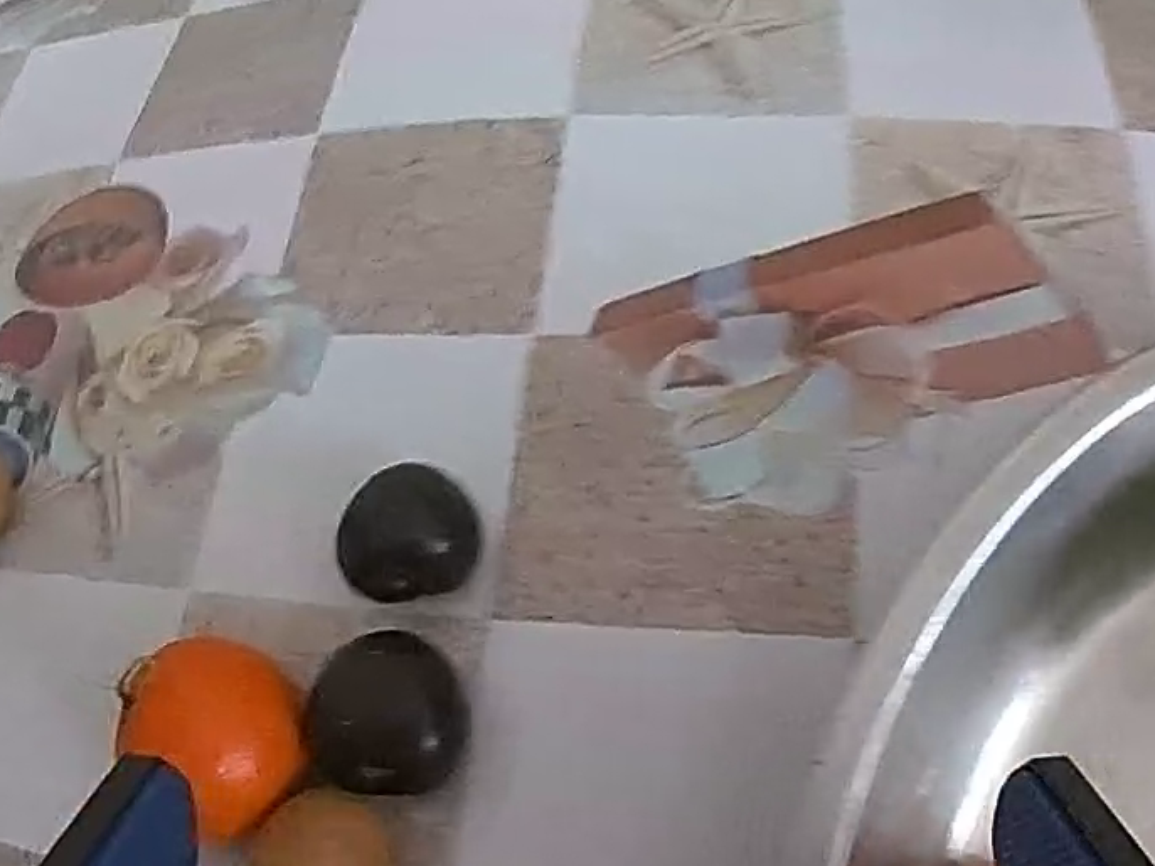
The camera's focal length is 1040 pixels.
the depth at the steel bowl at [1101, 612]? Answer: 16 centimeters
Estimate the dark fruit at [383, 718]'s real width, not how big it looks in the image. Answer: 3 centimeters
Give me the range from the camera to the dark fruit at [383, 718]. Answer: 16 centimeters
